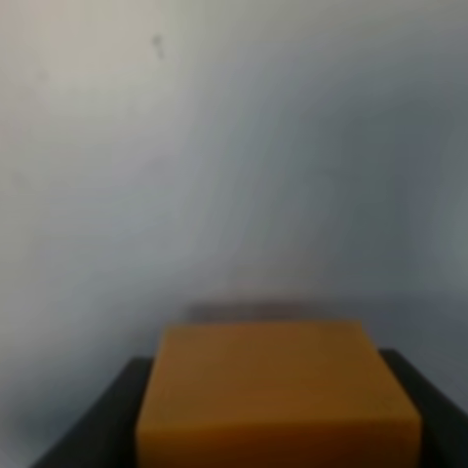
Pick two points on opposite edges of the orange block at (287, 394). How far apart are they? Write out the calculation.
True size: about 4.5 cm
Endpoints: (146, 394), (405, 394)
Apparent size = 405 - 146 = 259 px
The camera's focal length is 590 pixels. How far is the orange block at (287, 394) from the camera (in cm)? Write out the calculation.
Depth = focal length * true size / apparent size = 590 * 4.5 / 259 = 10.3 cm
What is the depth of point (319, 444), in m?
0.098
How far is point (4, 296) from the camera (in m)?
0.138
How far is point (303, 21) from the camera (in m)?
0.127
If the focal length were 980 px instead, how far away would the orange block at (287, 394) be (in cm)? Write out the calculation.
Depth = focal length * true size / apparent size = 980 * 4.5 / 259 = 17.0 cm
